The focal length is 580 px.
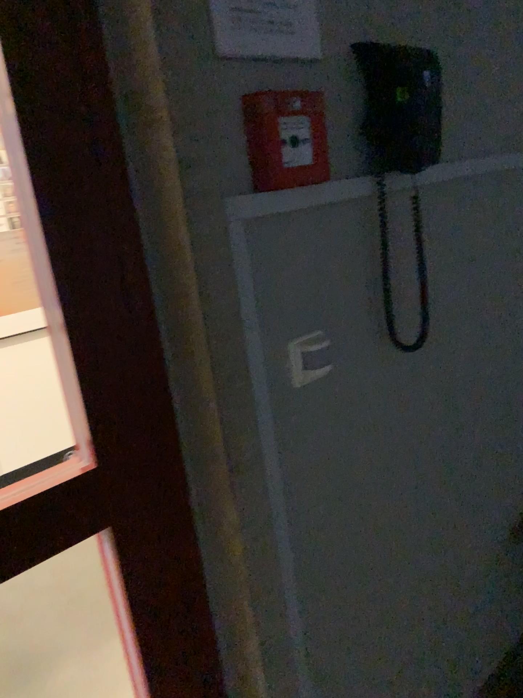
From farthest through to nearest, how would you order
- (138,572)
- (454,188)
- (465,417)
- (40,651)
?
(40,651) > (465,417) > (454,188) > (138,572)

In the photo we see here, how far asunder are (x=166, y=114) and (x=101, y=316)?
0.89 ft

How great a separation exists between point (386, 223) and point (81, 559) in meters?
2.06

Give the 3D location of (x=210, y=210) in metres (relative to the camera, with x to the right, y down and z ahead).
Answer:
(-0.07, -0.18, 0.78)

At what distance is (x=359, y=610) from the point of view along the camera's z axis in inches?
45.9

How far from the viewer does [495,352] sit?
145 cm

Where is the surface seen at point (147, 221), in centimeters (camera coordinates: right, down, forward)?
(-16, -17, 79)

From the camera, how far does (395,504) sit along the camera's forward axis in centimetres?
123

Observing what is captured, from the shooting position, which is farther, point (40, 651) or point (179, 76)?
point (40, 651)

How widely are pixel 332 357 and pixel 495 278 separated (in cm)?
60

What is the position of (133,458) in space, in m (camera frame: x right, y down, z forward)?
(-0.18, 0.17, 0.82)

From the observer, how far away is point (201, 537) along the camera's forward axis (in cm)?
91

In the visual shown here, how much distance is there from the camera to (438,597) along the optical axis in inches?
54.9

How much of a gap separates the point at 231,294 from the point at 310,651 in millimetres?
698

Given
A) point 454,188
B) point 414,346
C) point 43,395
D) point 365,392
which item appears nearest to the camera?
point 365,392

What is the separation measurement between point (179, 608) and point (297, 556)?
225mm

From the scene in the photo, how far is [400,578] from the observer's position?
1.27 m

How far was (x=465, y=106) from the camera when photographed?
1.30 m

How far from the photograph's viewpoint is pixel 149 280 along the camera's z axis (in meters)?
0.81

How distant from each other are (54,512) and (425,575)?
0.93m

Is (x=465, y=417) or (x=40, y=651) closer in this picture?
(x=465, y=417)

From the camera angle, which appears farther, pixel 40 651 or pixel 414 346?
pixel 40 651

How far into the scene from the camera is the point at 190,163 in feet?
2.46
